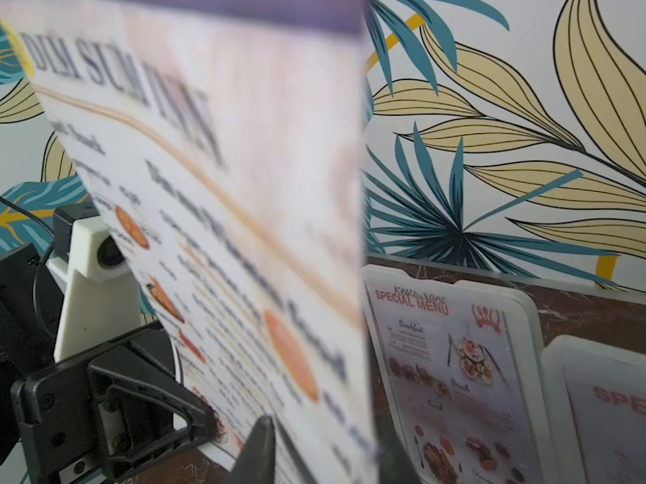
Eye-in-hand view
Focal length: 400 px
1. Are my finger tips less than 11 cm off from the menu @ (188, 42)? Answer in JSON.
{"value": true}
